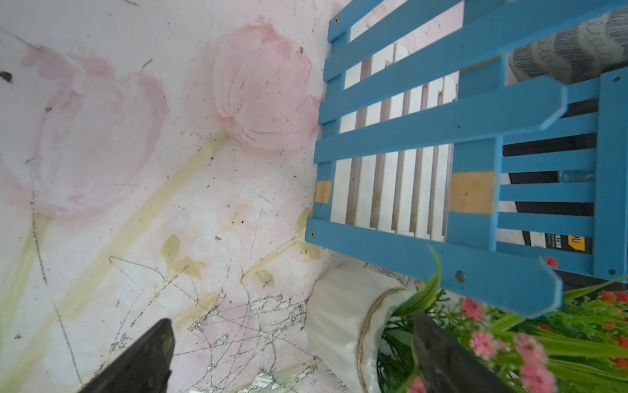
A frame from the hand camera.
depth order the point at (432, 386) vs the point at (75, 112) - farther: The point at (75, 112)
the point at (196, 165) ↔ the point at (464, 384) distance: 7.4 inches
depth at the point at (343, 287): 8.7 inches
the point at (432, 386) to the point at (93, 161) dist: 8.2 inches
